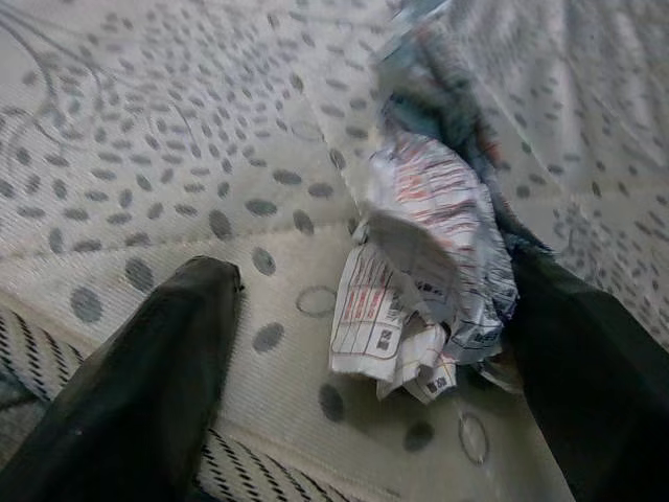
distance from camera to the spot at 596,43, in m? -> 0.255 m
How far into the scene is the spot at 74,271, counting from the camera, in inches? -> 3.6 in
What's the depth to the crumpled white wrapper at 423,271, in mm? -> 85 mm
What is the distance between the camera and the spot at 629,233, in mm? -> 153 mm
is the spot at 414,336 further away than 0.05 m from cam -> Yes
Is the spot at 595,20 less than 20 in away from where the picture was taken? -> Yes
